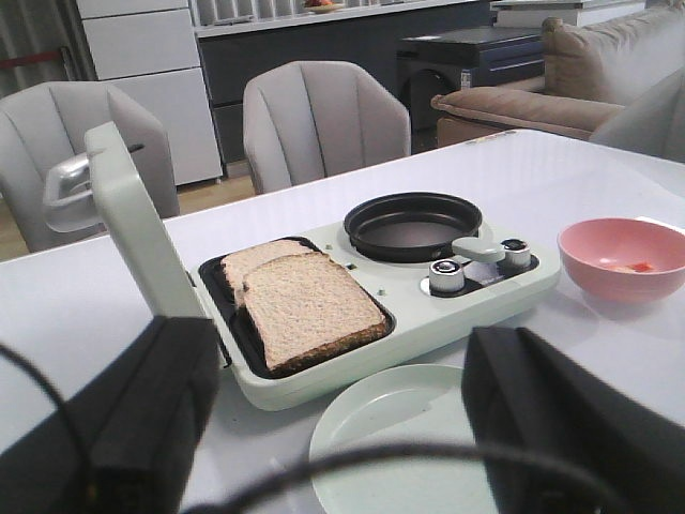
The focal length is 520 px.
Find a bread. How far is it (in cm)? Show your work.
Position in the image: (310, 311)
Edges: (255, 327), (358, 286)
Apparent size = sqrt((358 - 255)**2 + (327 - 286)**2) = 111 px
True size ~ 10.3 cm
Distance from the camera = focal length * true size / apparent size = 520 * 10.3 / 111 = 48.3 cm
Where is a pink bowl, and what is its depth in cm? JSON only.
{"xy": [622, 259], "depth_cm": 61.1}
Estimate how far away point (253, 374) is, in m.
0.43
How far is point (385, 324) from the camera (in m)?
0.47
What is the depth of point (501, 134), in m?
1.20
